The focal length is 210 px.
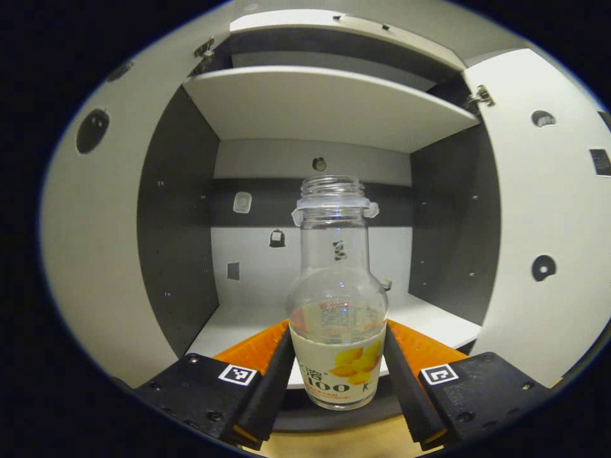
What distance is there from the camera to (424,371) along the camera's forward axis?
0.181ft

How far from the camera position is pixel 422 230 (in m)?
0.425

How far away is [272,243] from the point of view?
424 millimetres

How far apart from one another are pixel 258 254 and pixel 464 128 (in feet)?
1.705

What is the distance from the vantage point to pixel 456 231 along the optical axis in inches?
12.28

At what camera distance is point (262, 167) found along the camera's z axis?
0.424 meters

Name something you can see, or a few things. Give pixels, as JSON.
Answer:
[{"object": "glass bottle", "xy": [337, 305]}]

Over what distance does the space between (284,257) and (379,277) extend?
0.234m

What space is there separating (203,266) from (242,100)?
0.341 meters

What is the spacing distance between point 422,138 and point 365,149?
0.147 metres

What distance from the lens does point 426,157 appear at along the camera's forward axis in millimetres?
402

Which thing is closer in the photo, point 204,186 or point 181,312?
point 181,312

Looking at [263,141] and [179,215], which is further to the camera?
[263,141]

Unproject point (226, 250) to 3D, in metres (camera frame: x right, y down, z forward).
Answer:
(-0.172, 0.050, 0.413)

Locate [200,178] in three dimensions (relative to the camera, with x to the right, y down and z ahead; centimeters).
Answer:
(-20.0, -10.5, 33.5)

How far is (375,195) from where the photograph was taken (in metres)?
0.454

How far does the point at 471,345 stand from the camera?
0.202 m
